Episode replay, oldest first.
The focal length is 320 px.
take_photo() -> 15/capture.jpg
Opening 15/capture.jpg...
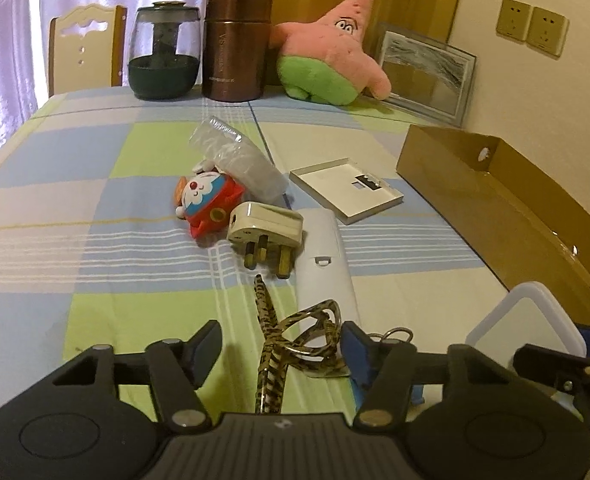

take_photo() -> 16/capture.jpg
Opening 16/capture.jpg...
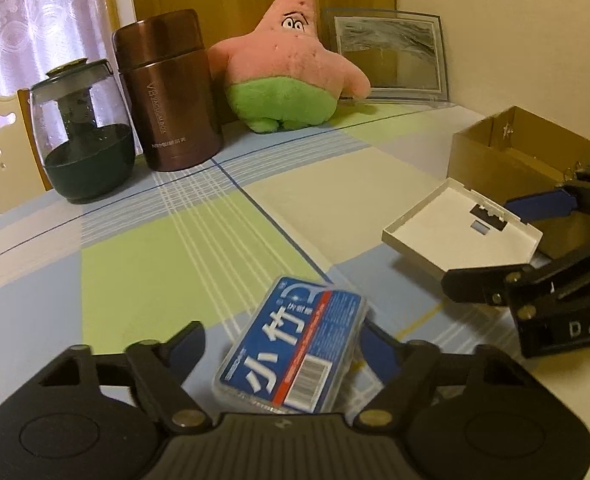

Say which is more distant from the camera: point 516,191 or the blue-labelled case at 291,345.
point 516,191

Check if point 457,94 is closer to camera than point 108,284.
no

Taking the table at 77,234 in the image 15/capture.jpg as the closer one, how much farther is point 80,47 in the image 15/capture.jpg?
23.1 inches

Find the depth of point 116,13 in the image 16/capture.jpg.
19.6 inches

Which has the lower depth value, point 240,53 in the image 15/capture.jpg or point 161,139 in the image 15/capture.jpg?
point 161,139 in the image 15/capture.jpg

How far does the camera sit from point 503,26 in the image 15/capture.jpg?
16.6 inches

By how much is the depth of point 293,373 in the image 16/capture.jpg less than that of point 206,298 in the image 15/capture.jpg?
2.4 inches

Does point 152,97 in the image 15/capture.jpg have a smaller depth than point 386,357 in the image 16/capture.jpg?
no

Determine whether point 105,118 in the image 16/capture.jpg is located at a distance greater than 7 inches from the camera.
yes

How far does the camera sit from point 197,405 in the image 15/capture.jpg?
2.5 inches

